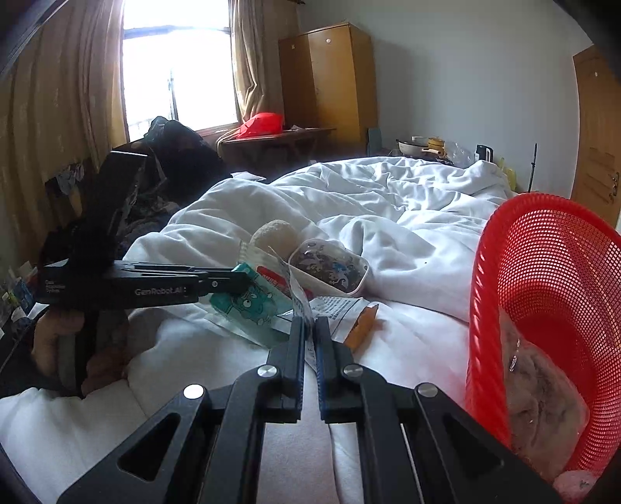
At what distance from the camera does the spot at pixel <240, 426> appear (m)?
0.052 meters
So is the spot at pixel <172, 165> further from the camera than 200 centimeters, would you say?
no
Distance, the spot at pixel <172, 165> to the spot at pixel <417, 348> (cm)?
139.3 centimeters
